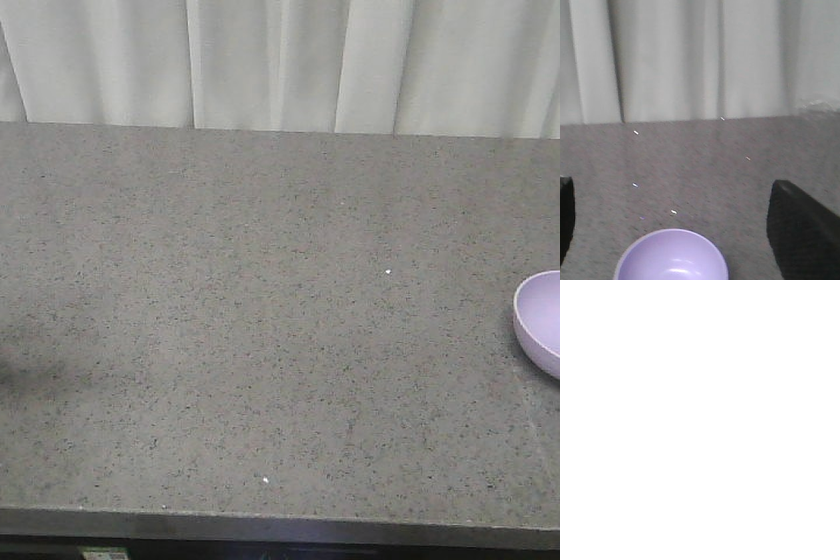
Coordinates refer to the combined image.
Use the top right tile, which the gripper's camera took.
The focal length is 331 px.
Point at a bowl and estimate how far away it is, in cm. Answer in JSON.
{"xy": [672, 260], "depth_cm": 45.3}
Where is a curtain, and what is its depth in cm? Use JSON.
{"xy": [662, 38], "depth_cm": 73.5}
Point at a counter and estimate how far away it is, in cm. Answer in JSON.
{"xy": [681, 158], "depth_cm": 68.2}
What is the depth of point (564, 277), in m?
0.461
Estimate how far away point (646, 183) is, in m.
0.618
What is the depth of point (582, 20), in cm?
69.4
